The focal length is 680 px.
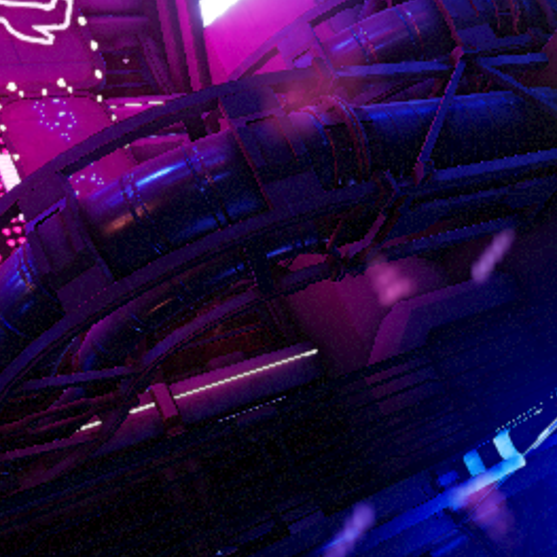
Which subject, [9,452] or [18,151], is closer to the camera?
[9,452]

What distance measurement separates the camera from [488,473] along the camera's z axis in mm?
4283

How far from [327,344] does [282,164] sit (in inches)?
440

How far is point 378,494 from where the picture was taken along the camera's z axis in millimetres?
6375

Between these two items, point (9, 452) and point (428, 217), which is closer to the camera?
point (428, 217)

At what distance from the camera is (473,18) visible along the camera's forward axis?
12647 millimetres

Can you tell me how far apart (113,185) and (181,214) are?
98cm

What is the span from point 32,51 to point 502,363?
1627cm

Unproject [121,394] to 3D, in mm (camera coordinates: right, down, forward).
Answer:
(-2586, 2114, 12498)

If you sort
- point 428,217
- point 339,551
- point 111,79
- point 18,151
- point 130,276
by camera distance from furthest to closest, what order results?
point 111,79, point 18,151, point 428,217, point 130,276, point 339,551

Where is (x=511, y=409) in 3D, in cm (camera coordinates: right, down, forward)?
(484, 272, 1321)

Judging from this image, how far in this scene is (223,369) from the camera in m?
19.7

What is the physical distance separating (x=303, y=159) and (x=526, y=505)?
525 cm

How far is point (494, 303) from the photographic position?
554 inches

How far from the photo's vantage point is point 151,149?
2352cm

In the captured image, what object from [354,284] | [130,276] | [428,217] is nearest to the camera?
[130,276]

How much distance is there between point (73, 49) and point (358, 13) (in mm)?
8458

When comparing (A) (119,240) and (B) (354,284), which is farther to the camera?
(B) (354,284)

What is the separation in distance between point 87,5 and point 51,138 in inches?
254

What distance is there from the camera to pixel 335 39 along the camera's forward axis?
13.2 m

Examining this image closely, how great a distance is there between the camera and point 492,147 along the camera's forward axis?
1113cm

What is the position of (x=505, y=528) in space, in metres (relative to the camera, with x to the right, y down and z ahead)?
(2.76, 3.07, 7.62)

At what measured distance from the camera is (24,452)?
43.2 ft
